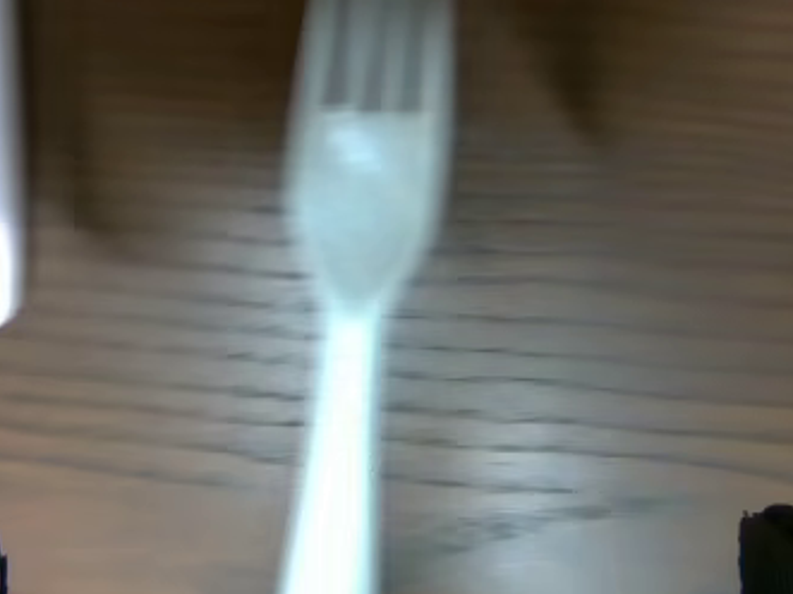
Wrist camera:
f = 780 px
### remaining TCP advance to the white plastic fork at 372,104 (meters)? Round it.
0.06 meters along the approach axis.

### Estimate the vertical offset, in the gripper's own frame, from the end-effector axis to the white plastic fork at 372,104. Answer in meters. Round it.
Move 0.04 meters up.

